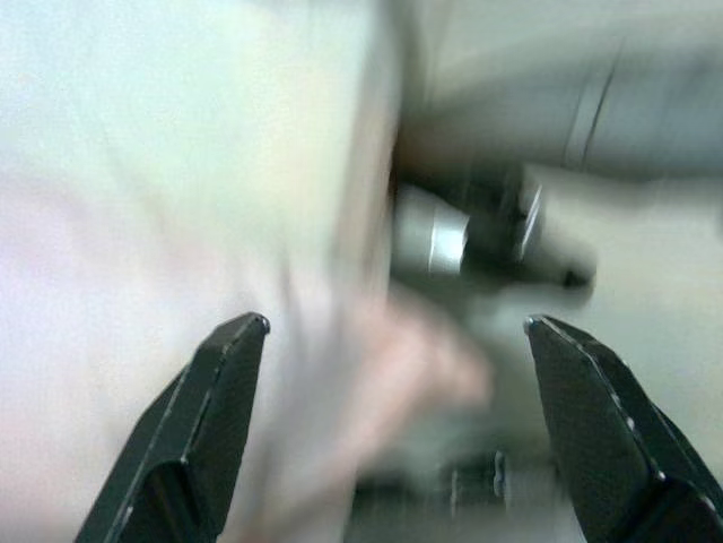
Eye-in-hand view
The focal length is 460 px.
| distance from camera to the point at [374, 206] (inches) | 11.8 |
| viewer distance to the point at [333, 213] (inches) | 11.4 |
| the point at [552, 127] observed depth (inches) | 13.2 |
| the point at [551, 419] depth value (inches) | 4.0 |
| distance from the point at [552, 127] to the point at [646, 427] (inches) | 12.1 |
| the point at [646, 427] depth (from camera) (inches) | 2.8 |
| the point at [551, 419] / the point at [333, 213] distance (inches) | 8.2 |
